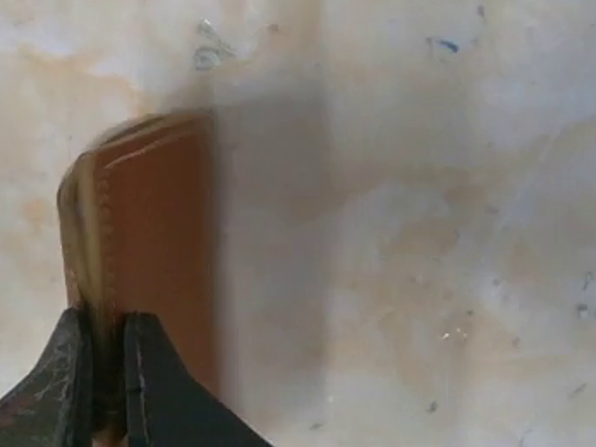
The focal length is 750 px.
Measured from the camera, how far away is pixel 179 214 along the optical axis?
173 mm

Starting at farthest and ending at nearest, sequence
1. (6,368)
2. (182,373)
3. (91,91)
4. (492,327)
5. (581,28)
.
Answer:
(6,368) → (91,91) → (492,327) → (581,28) → (182,373)

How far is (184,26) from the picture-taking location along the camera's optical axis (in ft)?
0.612

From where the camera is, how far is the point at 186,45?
7.41 inches

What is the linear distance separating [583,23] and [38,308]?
183 millimetres

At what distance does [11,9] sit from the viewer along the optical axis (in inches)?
8.29

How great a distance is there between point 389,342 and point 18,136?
0.423ft

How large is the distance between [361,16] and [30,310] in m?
0.154

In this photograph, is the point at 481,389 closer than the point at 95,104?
Yes

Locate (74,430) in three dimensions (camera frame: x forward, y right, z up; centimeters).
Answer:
(8.6, -2.7, -2.5)

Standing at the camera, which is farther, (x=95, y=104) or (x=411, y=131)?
(x=95, y=104)

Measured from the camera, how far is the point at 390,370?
0.190 metres

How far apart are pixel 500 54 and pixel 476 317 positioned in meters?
0.057

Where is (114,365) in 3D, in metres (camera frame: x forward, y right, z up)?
(0.123, -0.031, -0.024)

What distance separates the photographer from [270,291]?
0.654 feet

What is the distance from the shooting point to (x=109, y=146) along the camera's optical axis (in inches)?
5.85

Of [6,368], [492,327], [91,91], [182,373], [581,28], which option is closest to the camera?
[182,373]

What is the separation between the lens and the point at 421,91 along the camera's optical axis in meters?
0.166

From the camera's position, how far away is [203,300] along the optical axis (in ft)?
0.635

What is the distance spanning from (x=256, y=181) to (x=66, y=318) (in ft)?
0.237

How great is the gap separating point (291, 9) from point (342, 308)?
0.241 feet

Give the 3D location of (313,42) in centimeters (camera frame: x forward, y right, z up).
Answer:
(17.3, 0.3, 4.1)
